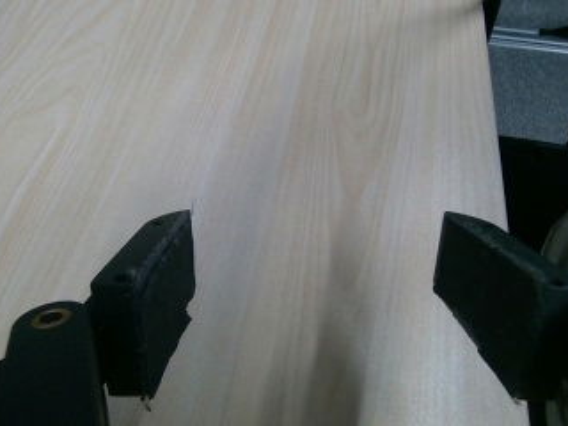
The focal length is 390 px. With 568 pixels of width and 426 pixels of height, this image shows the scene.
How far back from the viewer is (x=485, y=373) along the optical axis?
0.463ft

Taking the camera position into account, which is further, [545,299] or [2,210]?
[2,210]

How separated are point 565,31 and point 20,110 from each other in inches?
62.52

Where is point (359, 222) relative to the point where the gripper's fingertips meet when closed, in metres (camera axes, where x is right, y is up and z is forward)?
(0.025, 0.003, 0.060)

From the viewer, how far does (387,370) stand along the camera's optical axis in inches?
5.62

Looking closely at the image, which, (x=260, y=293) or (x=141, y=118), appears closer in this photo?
(x=260, y=293)

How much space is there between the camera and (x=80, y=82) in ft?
0.727

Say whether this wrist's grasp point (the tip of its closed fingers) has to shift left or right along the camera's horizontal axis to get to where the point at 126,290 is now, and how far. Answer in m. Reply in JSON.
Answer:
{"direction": "left", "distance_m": 0.037}

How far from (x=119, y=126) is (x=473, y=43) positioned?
211 millimetres

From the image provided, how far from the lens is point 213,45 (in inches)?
9.25

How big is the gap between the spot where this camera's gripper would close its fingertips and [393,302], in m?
0.061

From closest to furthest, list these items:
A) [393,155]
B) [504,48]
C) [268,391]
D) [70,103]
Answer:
[268,391], [393,155], [70,103], [504,48]

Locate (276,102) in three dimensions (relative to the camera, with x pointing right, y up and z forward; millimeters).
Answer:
(-4, 61, 211)

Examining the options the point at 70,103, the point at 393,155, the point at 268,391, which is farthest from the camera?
the point at 70,103

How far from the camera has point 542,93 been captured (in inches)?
45.11

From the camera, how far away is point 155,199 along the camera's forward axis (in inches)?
7.14

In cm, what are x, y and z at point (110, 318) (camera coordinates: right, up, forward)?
(-3.1, -1.9, 6.9)

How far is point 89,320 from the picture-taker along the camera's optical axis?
67 millimetres

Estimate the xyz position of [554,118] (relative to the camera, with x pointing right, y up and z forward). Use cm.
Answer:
(77.5, 27.2, 109.9)

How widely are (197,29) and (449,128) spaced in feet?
0.538

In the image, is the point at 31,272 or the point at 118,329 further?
the point at 31,272

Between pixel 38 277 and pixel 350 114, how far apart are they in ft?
0.548

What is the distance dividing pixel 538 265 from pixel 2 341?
0.182 metres

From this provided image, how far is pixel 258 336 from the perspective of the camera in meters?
0.150

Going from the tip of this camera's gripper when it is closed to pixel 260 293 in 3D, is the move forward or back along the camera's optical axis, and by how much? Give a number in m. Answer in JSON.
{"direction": "forward", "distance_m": 0.044}

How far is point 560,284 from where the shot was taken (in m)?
0.069

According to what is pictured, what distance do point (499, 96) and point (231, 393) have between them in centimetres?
126.8
